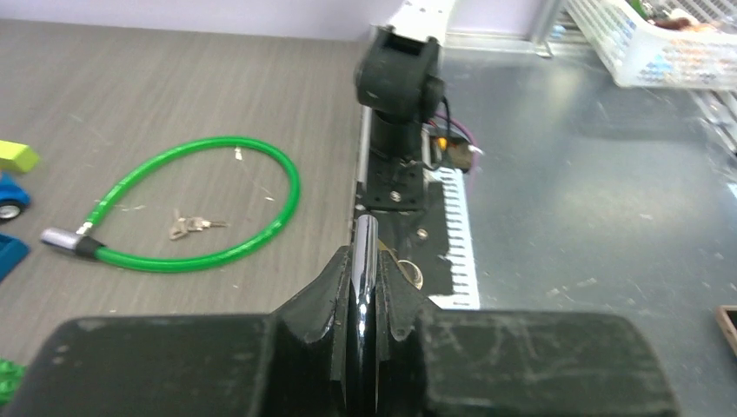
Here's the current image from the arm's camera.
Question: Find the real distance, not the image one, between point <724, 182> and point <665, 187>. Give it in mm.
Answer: about 82mm

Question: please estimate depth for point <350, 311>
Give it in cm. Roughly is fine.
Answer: about 10cm

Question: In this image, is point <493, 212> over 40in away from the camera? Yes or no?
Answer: no

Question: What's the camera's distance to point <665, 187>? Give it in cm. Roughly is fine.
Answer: about 46cm

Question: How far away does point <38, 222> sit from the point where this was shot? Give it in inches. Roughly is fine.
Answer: about 16in

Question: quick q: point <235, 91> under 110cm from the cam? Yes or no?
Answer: yes

